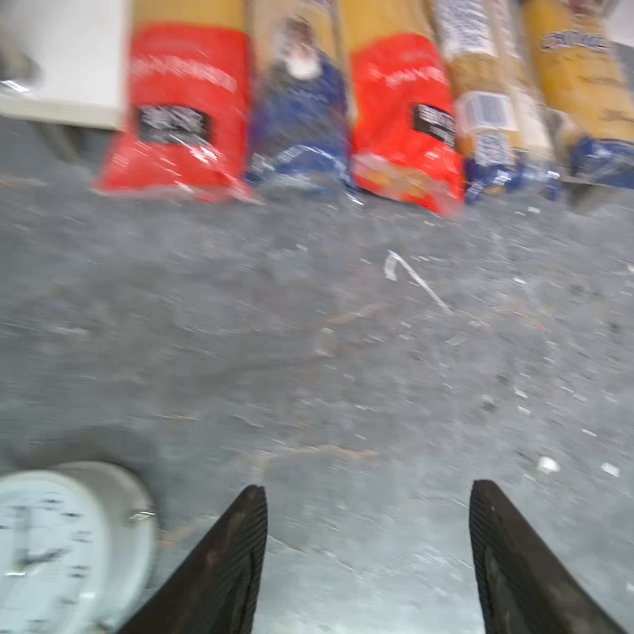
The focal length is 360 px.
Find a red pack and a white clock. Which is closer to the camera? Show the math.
Red pack: pixel (404, 161), depth ≈ 21.4 cm
White clock: pixel (34, 562), depth ≈ 17.0 cm
Compare the depths: 17.0 < 21.4
Answer: white clock
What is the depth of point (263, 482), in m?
0.231
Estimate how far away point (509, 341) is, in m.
0.296
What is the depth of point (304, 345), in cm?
26.6
